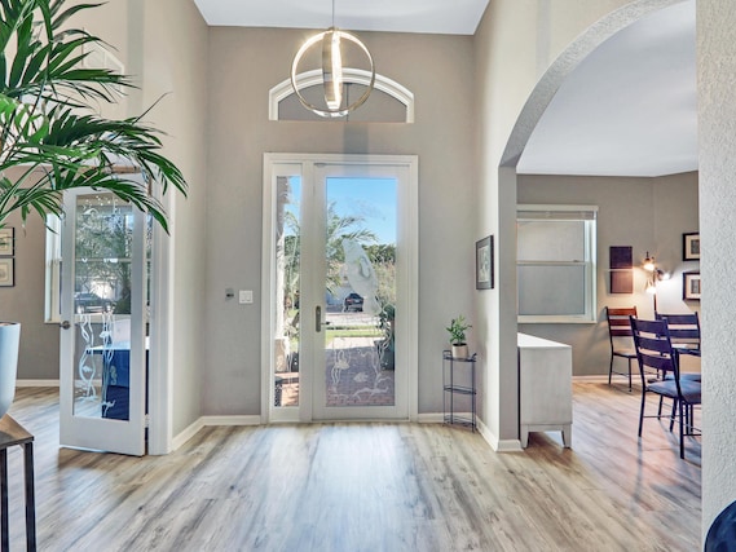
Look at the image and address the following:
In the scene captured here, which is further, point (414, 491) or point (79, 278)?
point (79, 278)

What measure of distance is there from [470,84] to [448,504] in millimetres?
3471

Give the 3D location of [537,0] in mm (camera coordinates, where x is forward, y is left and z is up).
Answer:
(2664, -1019, 1656)

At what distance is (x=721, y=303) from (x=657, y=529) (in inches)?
62.2

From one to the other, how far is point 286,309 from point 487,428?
1996 mm

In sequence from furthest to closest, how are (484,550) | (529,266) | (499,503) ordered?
(529,266) > (499,503) > (484,550)

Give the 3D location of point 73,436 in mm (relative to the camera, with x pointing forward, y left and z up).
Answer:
(3348, 2218, -1207)

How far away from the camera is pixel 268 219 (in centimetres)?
400

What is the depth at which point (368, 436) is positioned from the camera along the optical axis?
11.8 feet

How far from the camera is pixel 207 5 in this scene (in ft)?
12.2

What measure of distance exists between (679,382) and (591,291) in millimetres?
3117

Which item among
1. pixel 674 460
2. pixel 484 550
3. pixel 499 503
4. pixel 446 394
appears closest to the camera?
pixel 484 550

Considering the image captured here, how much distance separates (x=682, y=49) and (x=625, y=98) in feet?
2.63

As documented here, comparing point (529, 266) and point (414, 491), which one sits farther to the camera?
point (529, 266)

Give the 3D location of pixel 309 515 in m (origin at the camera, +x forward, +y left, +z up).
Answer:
(2.35, 0.31, -1.27)

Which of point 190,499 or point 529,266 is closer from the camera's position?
point 190,499

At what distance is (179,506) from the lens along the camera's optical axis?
96.5 inches

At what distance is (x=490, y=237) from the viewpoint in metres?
3.49

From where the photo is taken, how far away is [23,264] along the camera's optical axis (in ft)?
18.0

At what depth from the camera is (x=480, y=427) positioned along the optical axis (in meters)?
3.74

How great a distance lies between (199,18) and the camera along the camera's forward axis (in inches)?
151

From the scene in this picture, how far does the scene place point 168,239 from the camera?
10.5 feet

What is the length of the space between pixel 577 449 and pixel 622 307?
3670 mm
